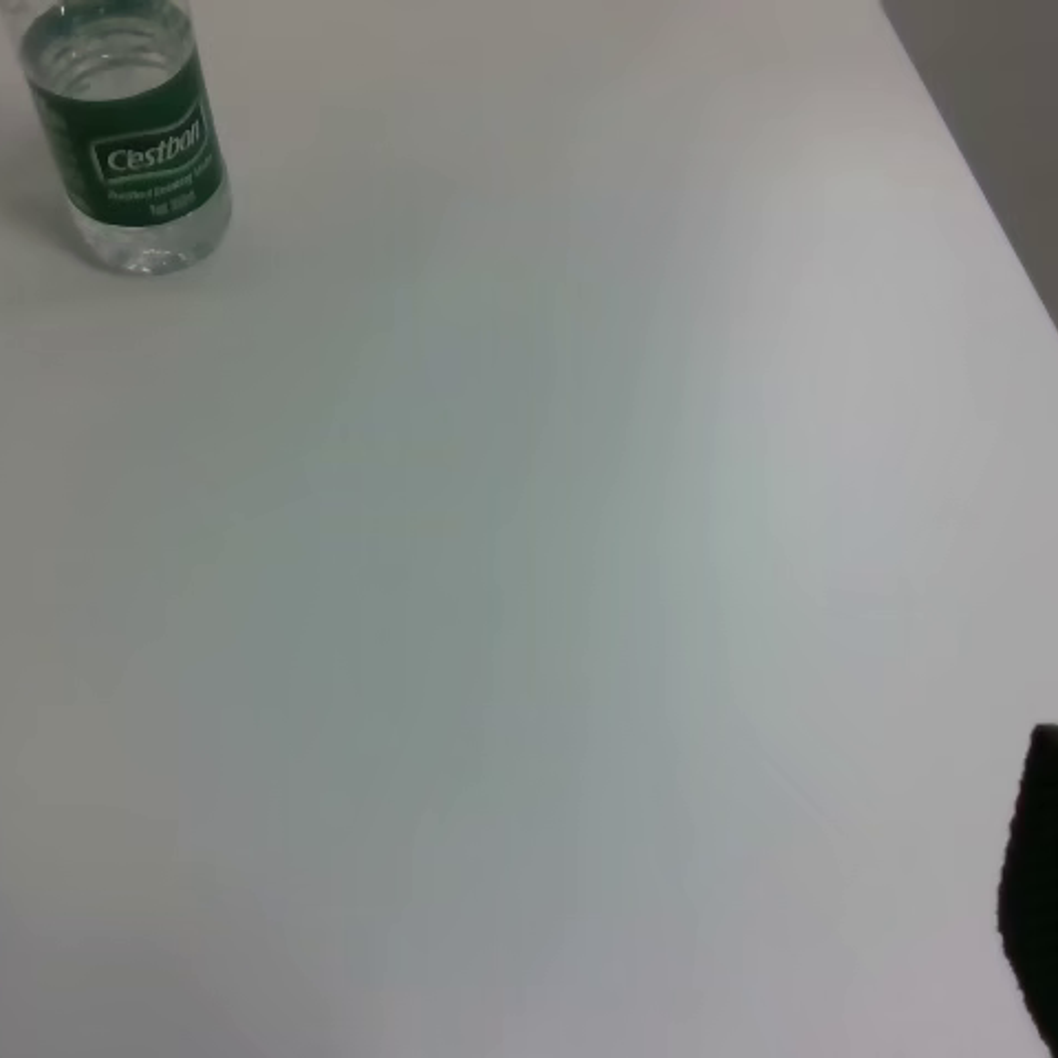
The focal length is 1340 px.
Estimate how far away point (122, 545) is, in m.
0.409
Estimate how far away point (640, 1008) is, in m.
0.334
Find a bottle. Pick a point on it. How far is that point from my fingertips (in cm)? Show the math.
Where the fingertips would meet: pixel (493, 864), depth ≈ 12.0 cm
Bottle: pixel (133, 144), depth ≈ 44.2 cm
Ahead = object depth − fingertip depth = 44.2 − 12.0 = 32.2 cm
Right of the fingertips ≈ -11.1 cm
Down from the fingertips ≈ -15.6 cm
Straight-line distance = √(ahead² + right² + down²) = √(32.2² + (-11.1)² + (-15.6)²) = 37.5 cm
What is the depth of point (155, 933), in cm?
33.7
